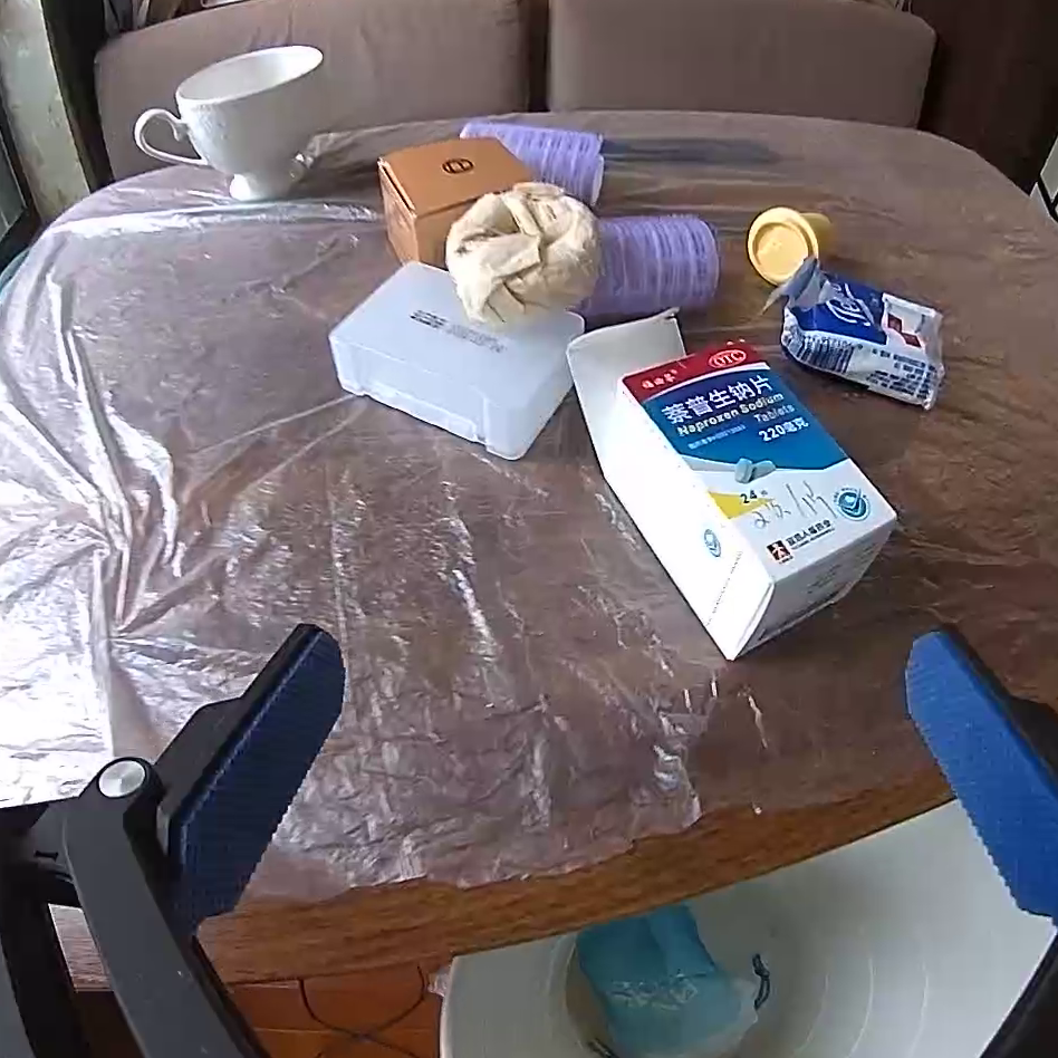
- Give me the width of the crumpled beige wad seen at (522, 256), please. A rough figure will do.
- 5 centimetres
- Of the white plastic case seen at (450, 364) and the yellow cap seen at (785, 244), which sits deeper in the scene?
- the yellow cap
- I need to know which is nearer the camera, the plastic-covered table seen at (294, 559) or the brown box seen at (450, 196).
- the plastic-covered table
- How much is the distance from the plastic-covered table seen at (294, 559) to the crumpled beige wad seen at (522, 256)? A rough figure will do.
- 12 centimetres
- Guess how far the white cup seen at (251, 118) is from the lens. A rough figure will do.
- 27 centimetres
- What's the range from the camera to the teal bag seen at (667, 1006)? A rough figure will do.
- 32 centimetres
